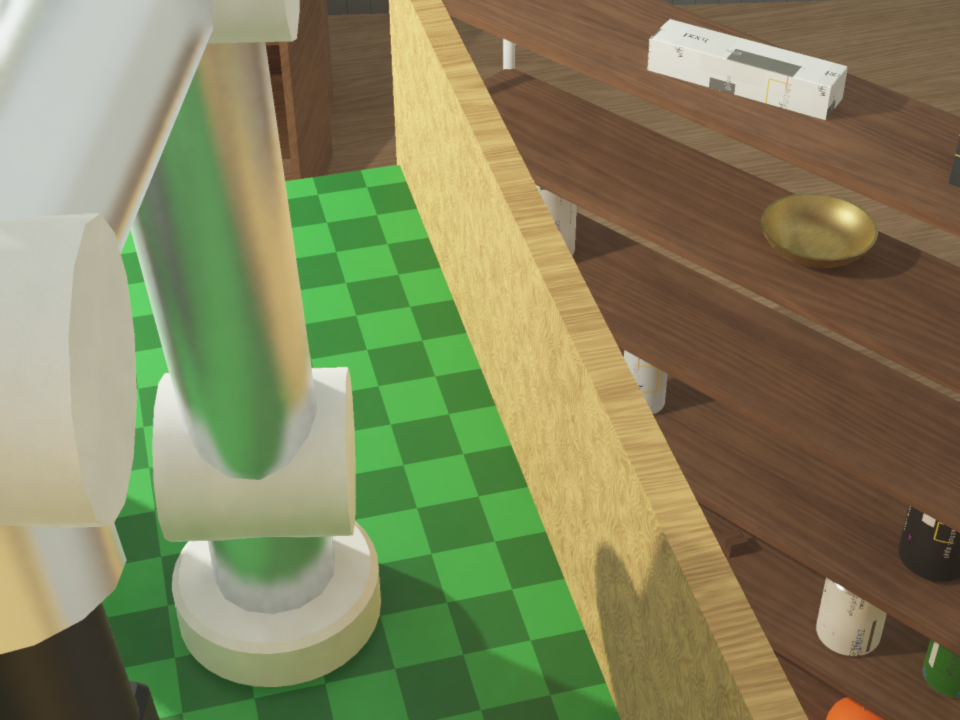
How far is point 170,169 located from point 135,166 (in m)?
0.12

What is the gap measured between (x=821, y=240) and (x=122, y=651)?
3.186 ft

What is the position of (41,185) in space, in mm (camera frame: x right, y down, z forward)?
(-118, -47, 414)

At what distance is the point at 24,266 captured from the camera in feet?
1.25

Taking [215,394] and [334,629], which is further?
[334,629]

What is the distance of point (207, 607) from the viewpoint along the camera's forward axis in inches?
31.59

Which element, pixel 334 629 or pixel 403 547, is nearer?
pixel 334 629

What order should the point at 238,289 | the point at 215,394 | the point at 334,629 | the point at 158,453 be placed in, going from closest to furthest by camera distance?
the point at 238,289 < the point at 215,394 < the point at 158,453 < the point at 334,629

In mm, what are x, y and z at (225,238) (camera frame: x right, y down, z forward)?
(-98, -47, 593)

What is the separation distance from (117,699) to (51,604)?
0.168ft

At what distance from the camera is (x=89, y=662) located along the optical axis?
442 millimetres

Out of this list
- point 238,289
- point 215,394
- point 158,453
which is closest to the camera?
point 238,289

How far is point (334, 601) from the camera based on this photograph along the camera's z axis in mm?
805

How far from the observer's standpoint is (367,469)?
929 mm

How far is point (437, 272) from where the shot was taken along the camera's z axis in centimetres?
107.8

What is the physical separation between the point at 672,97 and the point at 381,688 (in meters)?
0.85

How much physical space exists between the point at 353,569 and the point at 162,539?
5.21 inches

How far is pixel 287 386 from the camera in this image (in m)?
0.69

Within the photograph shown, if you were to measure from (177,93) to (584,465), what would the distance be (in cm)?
36.2

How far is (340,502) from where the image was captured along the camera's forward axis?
2.413 ft

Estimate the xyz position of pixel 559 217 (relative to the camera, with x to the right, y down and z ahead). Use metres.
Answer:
(0.091, -0.164, 1.772)

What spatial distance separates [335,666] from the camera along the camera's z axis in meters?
0.81

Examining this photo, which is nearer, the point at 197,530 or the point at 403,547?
the point at 197,530
